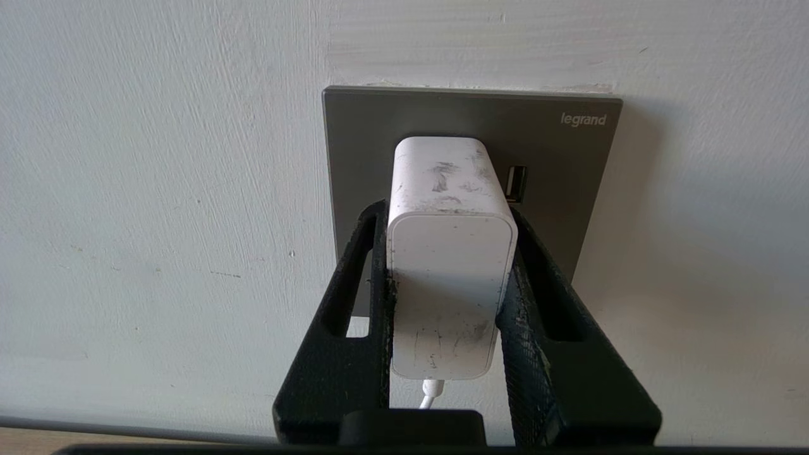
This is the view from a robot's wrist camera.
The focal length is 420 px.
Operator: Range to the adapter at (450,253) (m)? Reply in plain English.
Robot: Estimated at 0.10 meters.
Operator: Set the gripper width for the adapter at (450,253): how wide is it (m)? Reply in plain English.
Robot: About 0.03 meters.
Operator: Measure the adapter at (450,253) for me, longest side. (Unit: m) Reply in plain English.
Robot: I make the adapter at (450,253) about 0.07 meters.
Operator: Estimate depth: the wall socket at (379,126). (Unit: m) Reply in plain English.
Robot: About 0.13 meters.
